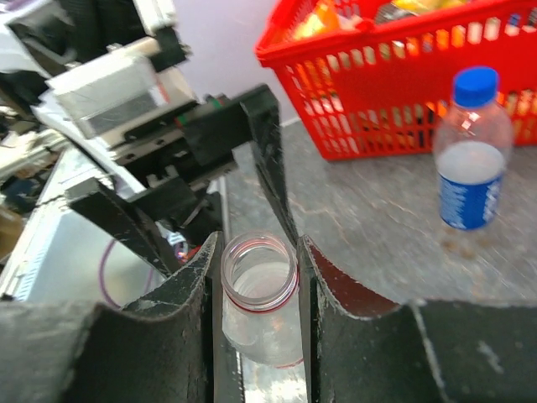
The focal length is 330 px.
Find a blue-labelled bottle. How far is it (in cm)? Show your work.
Pixel: (472, 146)
Opposite edges: (433, 151), (505, 169)
Apparent size = √((505 − 433)² + (169 − 151)²) = 74 px
Actual size ≈ 6.5 cm
Depth = focal length × actual size ÷ apparent size = 330 × 6.5 ÷ 74 = 29.0 cm
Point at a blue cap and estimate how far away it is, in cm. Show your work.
Pixel: (476, 83)
Opposite edges: (476, 67), (476, 107)
Apparent size = 107 − 67 = 40 px
Actual size ≈ 3.1 cm
Depth = focal length × actual size ÷ apparent size = 330 × 3.1 ÷ 40 = 25.6 cm
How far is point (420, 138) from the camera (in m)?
0.50
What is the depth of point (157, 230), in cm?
25.3
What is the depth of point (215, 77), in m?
0.72
